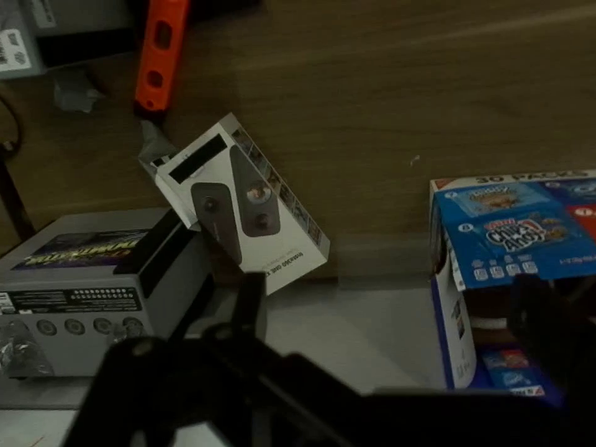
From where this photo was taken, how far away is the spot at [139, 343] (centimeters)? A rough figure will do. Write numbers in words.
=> eleven centimetres
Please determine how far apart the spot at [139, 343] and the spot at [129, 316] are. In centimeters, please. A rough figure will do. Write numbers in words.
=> forty-four centimetres
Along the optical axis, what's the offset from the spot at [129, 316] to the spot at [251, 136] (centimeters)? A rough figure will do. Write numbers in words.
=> eleven centimetres
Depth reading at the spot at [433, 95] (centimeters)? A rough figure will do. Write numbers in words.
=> fifty-six centimetres
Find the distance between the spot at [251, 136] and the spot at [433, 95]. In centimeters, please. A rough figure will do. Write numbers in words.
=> twenty-four centimetres
